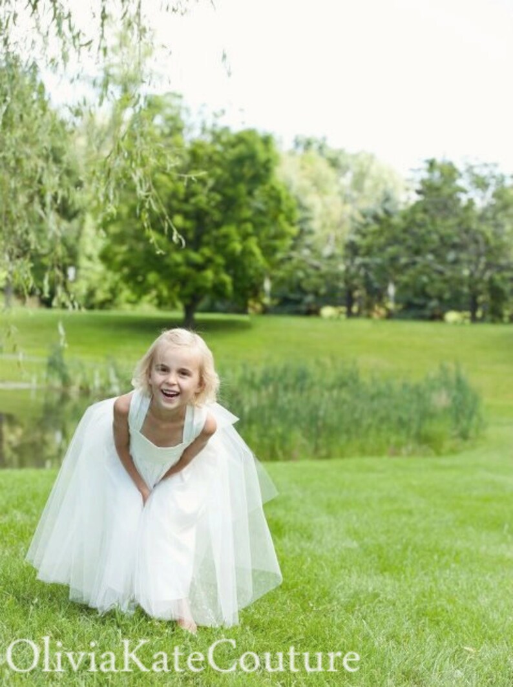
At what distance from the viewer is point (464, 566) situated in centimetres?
430

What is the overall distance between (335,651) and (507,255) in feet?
67.9

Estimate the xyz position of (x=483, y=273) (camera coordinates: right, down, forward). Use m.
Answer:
(5.60, -1.73, 22.36)

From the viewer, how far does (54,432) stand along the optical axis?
11.3m

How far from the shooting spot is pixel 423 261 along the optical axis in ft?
73.6

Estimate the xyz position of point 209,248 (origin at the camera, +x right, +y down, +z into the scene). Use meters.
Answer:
(-1.04, -2.12, 20.19)

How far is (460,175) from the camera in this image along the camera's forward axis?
901 inches

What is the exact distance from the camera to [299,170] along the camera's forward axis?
80.1 feet

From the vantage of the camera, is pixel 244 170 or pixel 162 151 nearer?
pixel 162 151

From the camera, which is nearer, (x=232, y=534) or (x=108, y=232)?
(x=232, y=534)

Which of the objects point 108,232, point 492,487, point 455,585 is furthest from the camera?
point 108,232

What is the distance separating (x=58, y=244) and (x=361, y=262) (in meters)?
18.6

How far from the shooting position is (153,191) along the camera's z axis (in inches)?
163

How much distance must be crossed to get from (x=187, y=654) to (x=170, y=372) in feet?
2.71

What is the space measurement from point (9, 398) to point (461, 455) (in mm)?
8100

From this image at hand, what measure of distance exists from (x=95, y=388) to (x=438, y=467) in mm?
6776

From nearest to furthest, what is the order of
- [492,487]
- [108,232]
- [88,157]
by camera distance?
1. [88,157]
2. [492,487]
3. [108,232]

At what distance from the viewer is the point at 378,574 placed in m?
3.94

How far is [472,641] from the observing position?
298 centimetres

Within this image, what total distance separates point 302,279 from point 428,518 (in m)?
17.5

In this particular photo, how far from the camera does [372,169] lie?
24.9m

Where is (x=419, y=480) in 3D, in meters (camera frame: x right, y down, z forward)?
(1.28, 1.08, 7.13)

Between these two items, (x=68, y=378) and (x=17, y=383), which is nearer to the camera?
(x=68, y=378)
